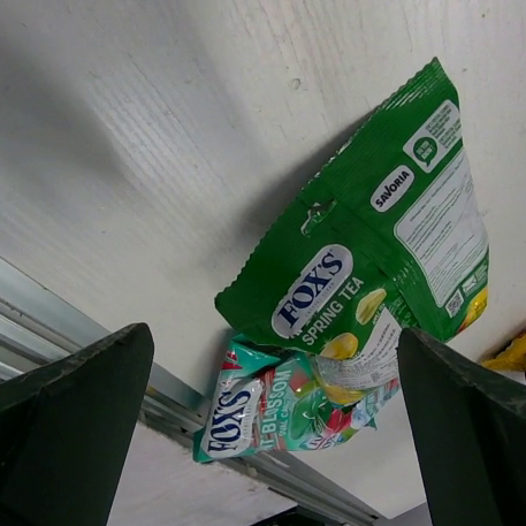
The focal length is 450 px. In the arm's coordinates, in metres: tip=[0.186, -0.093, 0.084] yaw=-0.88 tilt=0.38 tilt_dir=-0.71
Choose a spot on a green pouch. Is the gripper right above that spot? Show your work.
Green pouch: at (378, 252)
Going straight down, the gripper lands at: (217, 210)
Error right in the image ≈ 0.054 m
Error up in the image ≈ -0.005 m
Image right, in the arm's axes = (cos(yaw), sin(yaw)) = (cos(-0.88), sin(-0.88)) = (0.637, -0.771)
Image up, in the arm's axes = (-sin(yaw), cos(yaw)) = (0.771, 0.637)
Move = error right × image right + error up × image up = 0.054 × (0.637, -0.771) + (-0.005) × (0.771, 0.637) = (0.031, -0.045) m
Target = tip + move = (0.186, -0.093) + (0.031, -0.045) = (0.217, -0.138) m
Length of the move = √(0.031² + (-0.045)²) = 0.055 m
Lined up (within 0.02 m)? 0.055 ≥ 0.02, so no
